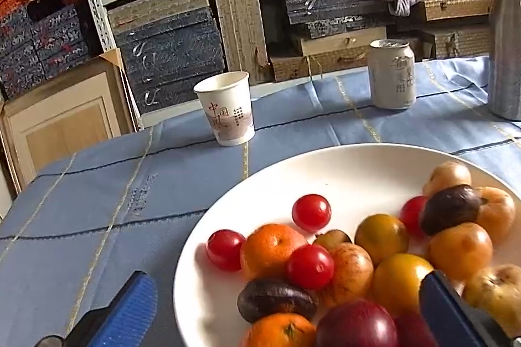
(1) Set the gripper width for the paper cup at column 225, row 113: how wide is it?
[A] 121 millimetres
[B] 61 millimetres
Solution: B
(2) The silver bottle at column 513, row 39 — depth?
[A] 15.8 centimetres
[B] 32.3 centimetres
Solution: B
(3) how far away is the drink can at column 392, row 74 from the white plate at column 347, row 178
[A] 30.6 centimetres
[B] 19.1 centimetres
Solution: B
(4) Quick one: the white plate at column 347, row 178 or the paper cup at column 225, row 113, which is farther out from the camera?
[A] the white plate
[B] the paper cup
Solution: B
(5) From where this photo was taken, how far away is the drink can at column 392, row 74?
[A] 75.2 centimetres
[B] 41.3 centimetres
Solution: B
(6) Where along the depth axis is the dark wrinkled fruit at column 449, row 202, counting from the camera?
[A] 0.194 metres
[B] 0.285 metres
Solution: A
